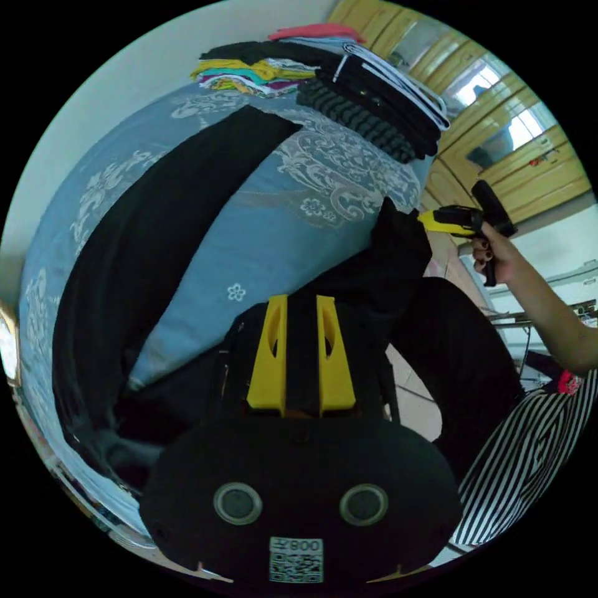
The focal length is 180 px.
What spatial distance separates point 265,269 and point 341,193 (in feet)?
0.563

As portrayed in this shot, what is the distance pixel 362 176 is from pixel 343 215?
0.114m

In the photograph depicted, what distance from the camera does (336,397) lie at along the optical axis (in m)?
0.063

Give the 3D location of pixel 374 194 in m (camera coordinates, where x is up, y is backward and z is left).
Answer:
(0.187, -0.250, -0.125)

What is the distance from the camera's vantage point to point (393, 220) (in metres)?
0.223

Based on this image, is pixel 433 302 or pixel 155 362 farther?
pixel 433 302

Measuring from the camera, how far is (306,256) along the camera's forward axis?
0.210 meters

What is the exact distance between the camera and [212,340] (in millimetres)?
175

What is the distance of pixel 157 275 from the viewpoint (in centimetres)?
16.6

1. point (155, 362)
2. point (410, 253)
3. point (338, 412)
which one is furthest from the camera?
point (410, 253)

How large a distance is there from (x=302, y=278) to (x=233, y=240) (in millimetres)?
96

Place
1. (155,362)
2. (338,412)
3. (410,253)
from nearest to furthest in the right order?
(338,412) < (155,362) < (410,253)

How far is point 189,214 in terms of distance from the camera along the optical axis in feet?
0.596

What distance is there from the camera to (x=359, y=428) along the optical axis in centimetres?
4.8

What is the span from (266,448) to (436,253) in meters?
1.477

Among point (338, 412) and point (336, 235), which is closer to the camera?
point (338, 412)

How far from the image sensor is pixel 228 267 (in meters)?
0.188

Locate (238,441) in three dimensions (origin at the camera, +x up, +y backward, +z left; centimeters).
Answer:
(-4.4, -4.4, 2.0)

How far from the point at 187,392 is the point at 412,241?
35.1 centimetres

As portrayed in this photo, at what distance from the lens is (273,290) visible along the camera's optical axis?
19.6 cm

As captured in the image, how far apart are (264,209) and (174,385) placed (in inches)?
9.44

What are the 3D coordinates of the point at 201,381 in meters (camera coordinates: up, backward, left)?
(-0.083, -0.161, 0.108)
